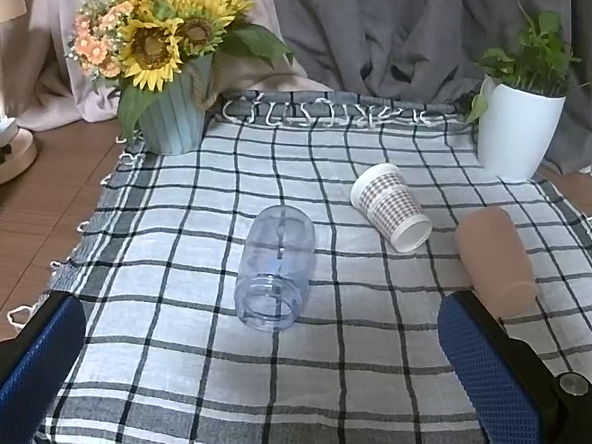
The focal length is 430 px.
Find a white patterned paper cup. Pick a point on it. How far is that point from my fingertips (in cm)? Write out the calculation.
Where the fingertips would meet: at (260, 283), depth ≈ 13.1 cm
White patterned paper cup: at (384, 200), depth ≈ 48.3 cm
Ahead = object depth − fingertip depth = 48.3 − 13.1 = 35.2 cm
Right of the fingertips ≈ 14.3 cm
Down from the fingertips ≈ -0.2 cm
Total distance = √(ahead² + right² + down²) = √(35.2² + 14.3² + (-0.2)²) = 38.0 cm
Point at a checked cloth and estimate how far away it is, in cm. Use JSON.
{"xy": [342, 412], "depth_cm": 31.0}
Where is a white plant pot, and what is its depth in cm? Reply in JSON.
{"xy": [520, 122], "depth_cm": 55.5}
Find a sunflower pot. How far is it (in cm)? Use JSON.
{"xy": [170, 124], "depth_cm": 65.0}
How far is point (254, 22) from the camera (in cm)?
71.1
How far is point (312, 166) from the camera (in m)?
0.654
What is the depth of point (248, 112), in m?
0.776
